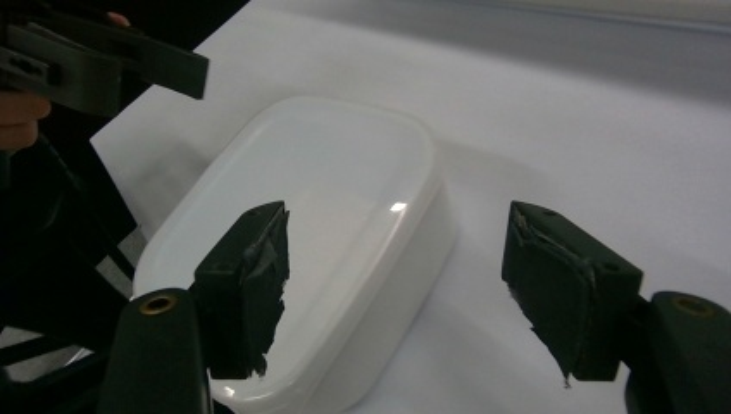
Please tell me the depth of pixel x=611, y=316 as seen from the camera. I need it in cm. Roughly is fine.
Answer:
6
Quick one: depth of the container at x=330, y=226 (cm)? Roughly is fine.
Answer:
14
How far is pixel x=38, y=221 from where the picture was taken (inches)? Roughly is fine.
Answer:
12
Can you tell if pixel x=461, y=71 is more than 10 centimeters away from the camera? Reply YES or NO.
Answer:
YES
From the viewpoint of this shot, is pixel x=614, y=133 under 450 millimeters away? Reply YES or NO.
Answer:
YES
